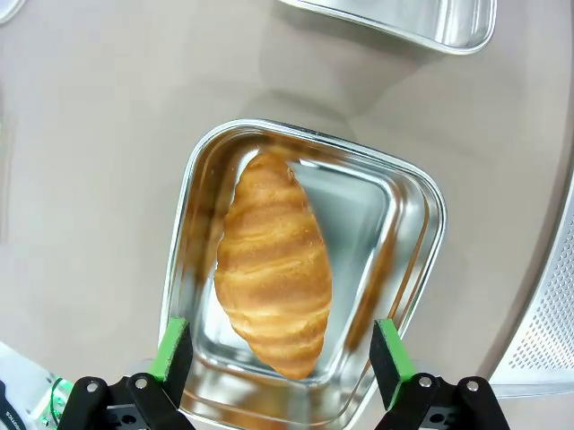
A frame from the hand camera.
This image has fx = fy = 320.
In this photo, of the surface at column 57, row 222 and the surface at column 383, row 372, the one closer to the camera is the surface at column 383, row 372.
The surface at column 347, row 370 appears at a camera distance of 8 inches.
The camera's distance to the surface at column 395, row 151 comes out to 8 inches.
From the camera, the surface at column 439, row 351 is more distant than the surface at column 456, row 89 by 2 inches.
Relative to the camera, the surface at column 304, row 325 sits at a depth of 7 inches.
